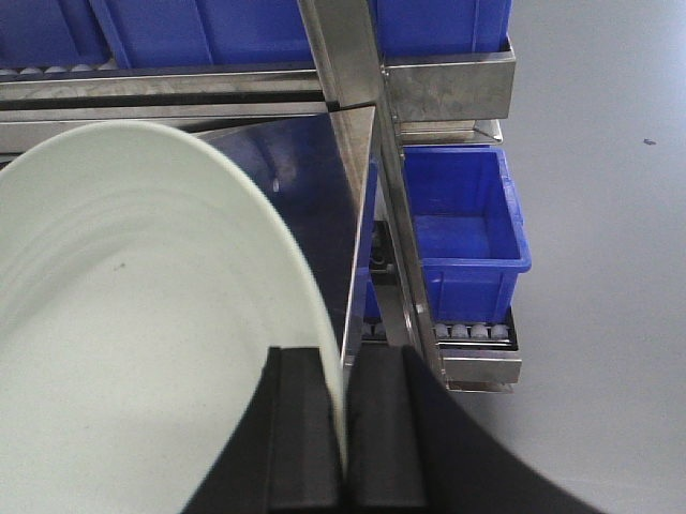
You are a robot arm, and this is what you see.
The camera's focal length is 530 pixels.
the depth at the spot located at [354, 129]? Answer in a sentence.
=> I'd say 51.5 centimeters.
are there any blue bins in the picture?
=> yes, there are blue bins in view.
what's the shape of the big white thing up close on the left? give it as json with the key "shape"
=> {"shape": "round"}
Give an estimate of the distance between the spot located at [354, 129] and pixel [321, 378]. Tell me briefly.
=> Looks like 43.5 centimeters.
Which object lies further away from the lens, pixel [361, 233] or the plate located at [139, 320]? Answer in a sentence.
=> The farther one is pixel [361, 233].
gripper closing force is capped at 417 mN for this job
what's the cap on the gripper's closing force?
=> the closing force is capped at 417 mN.
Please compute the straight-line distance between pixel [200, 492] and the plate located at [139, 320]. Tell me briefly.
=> Straight line: 10.6 centimeters.
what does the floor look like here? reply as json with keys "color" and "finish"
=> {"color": "grey", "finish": "smooth"}
